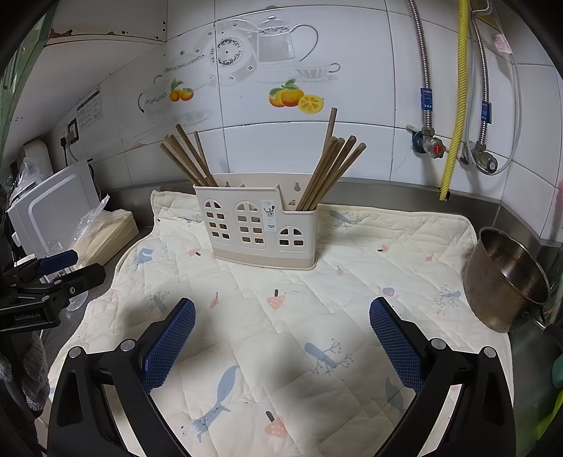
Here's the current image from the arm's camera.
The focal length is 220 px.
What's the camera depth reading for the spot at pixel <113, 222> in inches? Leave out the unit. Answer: 17
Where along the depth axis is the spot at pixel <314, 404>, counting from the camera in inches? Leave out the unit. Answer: 7
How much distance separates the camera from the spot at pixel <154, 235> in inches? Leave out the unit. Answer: 18
